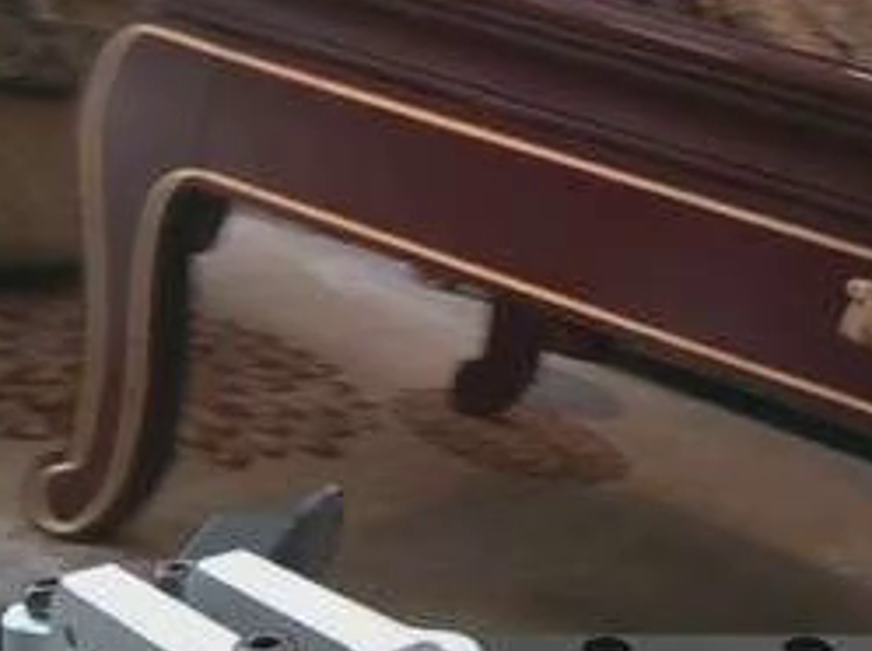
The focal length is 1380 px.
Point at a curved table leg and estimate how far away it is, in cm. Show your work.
Position in the image: (152, 211)
Endpoints: (98, 534), (170, 45)
Size in pixels = sqrt((170 - 98)^2 + (534 - 45)^2) = 494 px
Real size ≈ 38.6 cm
Distance = focal length * real size / size in pixels = 1380 * 38.6 / 494 = 107.8 cm
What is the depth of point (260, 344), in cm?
174.7
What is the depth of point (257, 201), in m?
0.997
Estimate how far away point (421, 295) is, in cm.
227.7
